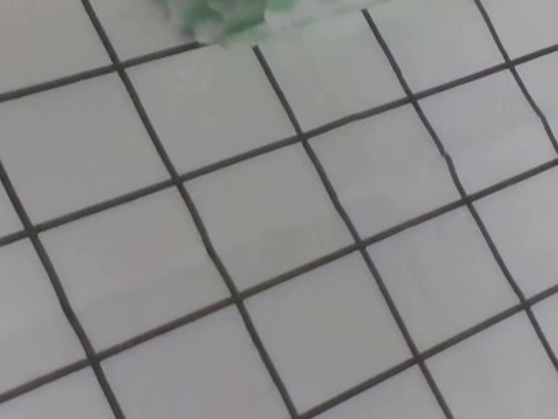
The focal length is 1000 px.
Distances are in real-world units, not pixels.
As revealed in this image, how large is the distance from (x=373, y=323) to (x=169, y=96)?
9.4cm

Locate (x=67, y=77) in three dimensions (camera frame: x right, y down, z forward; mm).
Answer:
(-63, -39, 297)

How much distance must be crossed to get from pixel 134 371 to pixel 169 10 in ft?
0.39

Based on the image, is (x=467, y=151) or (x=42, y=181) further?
(x=467, y=151)

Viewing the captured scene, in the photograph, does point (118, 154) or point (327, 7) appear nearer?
point (118, 154)

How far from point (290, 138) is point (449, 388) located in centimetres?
9.3

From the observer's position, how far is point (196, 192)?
300 millimetres

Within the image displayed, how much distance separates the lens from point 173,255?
288 millimetres

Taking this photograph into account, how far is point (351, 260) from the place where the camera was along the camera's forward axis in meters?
0.31

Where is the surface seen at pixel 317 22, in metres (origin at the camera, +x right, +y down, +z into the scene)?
(0.012, -0.062, 0.343)

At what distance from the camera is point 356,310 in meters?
0.31

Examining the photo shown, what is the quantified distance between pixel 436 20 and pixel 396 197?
0.07 m

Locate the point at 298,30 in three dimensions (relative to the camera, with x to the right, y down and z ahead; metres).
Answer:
(0.006, -0.059, 0.338)

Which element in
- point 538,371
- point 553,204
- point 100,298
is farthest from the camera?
point 553,204

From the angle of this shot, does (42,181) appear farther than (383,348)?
No

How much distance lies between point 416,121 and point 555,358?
0.09m

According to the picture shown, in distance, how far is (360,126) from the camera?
33.4 centimetres

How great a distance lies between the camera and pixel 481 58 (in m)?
0.37

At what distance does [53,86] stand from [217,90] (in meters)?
0.05

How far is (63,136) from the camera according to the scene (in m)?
0.29

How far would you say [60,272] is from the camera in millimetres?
272

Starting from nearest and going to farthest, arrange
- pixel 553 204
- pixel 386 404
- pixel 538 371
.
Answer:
pixel 386 404 < pixel 538 371 < pixel 553 204

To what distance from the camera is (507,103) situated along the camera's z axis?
36.4 cm
